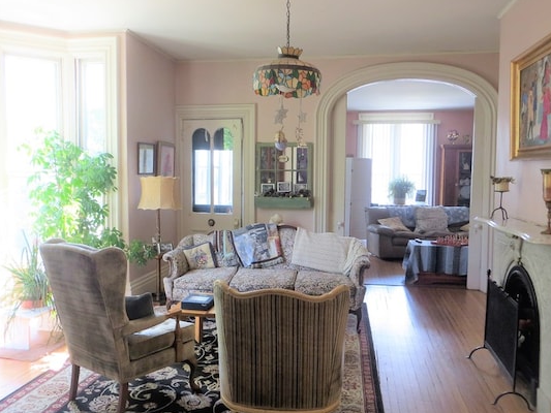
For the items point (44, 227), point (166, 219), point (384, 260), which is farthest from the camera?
point (384, 260)

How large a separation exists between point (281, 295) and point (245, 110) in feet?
13.5

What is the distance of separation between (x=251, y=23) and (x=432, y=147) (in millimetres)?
7246

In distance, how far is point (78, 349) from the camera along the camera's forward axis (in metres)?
2.96

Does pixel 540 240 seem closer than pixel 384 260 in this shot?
Yes

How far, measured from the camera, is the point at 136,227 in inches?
202

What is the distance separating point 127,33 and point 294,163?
8.13 ft

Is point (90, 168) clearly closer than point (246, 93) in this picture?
Yes

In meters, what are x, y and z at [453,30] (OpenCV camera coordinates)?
(1.81, -1.79, 4.86)

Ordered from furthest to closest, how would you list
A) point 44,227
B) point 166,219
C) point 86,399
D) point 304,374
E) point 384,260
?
point 384,260 > point 166,219 > point 44,227 > point 86,399 > point 304,374

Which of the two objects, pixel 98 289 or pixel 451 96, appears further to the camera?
pixel 451 96

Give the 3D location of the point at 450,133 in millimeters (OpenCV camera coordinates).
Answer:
(3859, -1613, 10596)

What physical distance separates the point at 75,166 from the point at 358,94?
556 centimetres

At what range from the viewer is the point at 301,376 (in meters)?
2.50

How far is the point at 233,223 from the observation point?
6.24 metres

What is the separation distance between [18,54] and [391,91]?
19.3ft

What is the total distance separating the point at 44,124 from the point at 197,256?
82.3 inches

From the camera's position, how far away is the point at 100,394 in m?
3.16

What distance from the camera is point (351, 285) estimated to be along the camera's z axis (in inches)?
175

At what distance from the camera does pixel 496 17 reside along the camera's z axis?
4.41 meters

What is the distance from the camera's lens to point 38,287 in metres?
4.05

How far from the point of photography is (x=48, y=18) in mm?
4408

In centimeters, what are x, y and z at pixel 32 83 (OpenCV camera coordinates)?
(-248, -126, 477)
